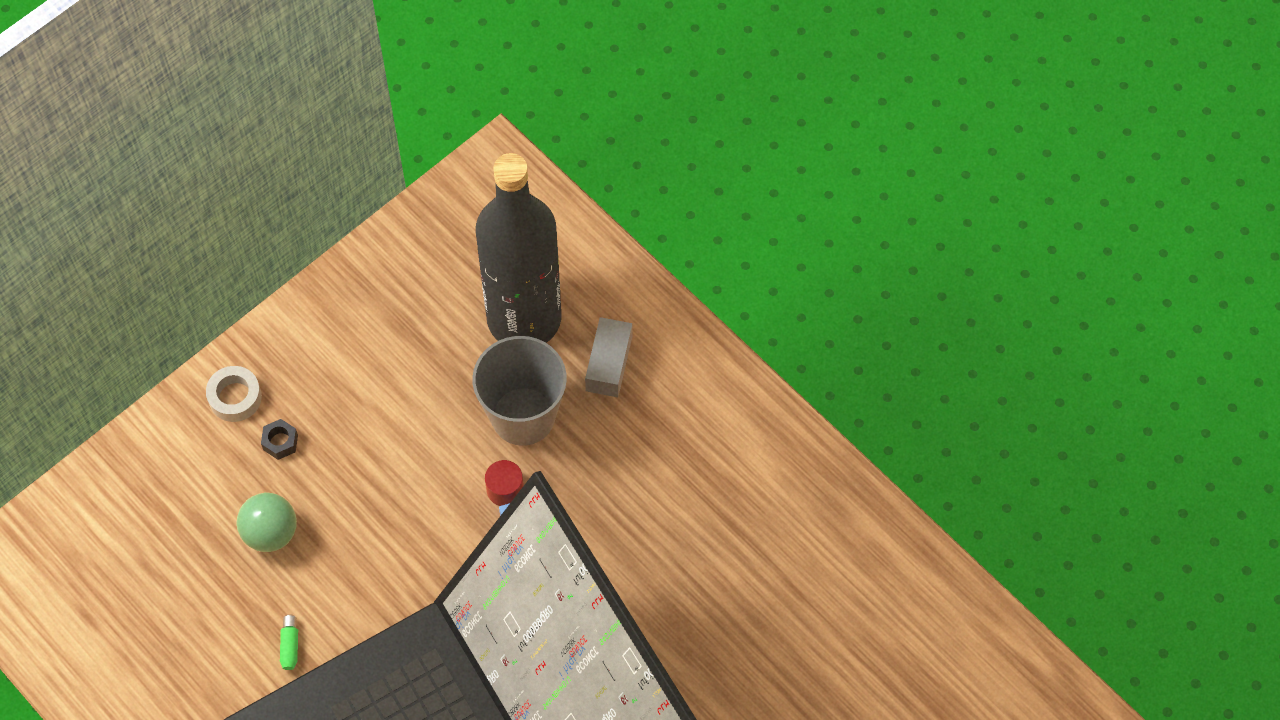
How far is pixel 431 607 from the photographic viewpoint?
2.172 meters

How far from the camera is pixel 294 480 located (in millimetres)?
2239

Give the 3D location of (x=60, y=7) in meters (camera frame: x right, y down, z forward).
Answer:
(-0.542, -0.330, 2.143)

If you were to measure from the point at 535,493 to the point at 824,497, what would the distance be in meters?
0.334

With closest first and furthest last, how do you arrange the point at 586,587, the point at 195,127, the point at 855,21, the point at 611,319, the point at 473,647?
the point at 586,587, the point at 473,647, the point at 611,319, the point at 195,127, the point at 855,21

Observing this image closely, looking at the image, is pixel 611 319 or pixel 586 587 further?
pixel 611 319

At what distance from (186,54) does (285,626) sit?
1.987 feet

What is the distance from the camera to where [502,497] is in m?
2.206

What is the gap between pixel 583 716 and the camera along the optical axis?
2.043 meters

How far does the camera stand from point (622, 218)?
3.141m

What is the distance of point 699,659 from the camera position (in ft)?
7.101

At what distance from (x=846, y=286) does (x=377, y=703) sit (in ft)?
3.862

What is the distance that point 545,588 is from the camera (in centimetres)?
205.3

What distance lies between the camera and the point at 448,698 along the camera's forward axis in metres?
2.134

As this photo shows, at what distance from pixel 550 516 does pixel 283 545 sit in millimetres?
303

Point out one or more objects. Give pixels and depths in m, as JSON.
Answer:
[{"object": "cup", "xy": [520, 388], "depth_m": 2.277}]

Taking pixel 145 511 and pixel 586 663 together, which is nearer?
pixel 586 663

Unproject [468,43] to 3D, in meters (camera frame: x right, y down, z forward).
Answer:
(-0.244, -0.450, 3.259)
